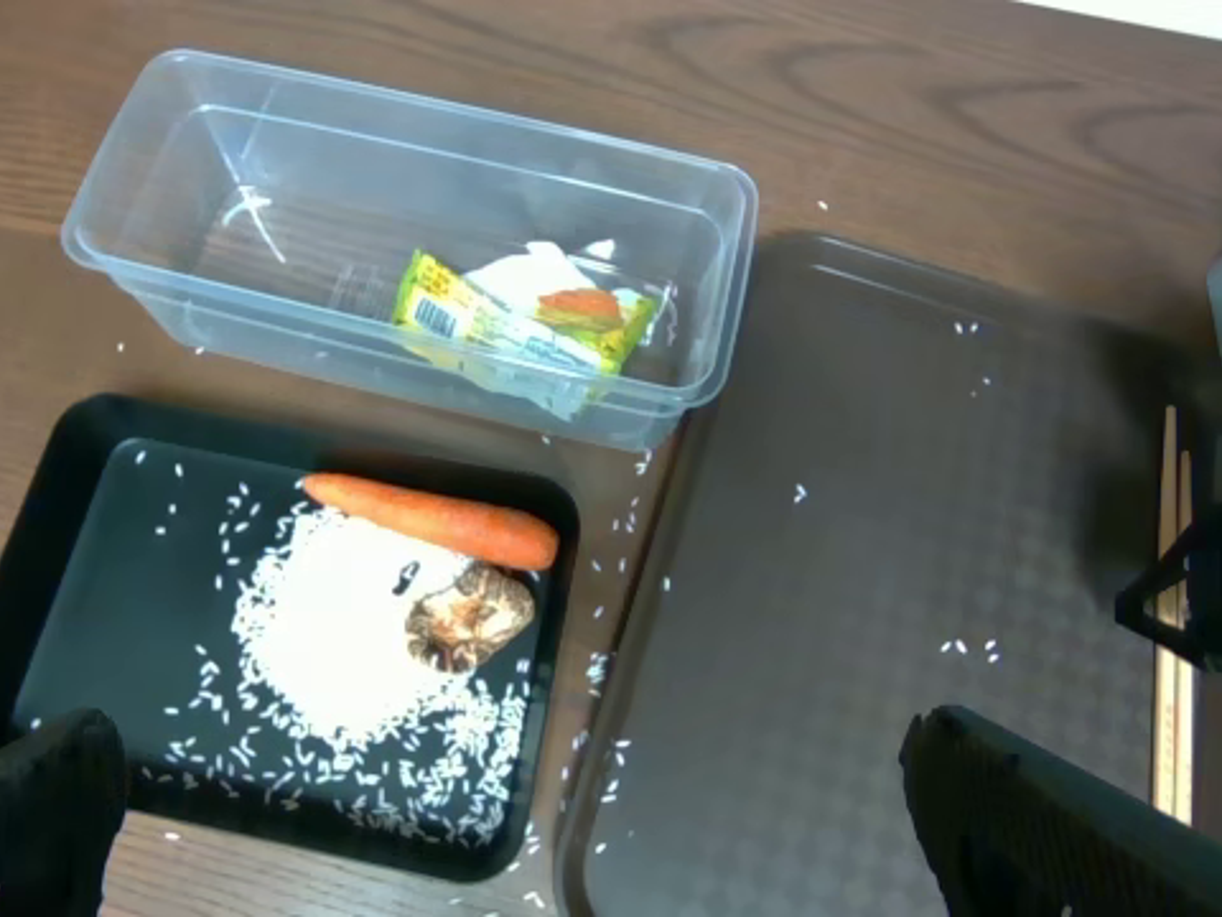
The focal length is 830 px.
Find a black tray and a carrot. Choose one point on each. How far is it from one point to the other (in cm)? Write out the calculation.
Black tray: pixel (103, 602), depth: about 42.2 cm
Carrot: pixel (495, 533), depth: about 41.1 cm
Offset in the image plane: about 20.5 cm
Depth offset = 42.2 - 41.1 = 1.1 cm
Straight-line distance = sqrt(offset in the image plane^2 + depth offset^2) = sqrt(20.5^2 + 1.1^2) = 20.5 cm
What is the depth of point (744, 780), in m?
0.398
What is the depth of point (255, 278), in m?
0.489
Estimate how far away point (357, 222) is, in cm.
50.0
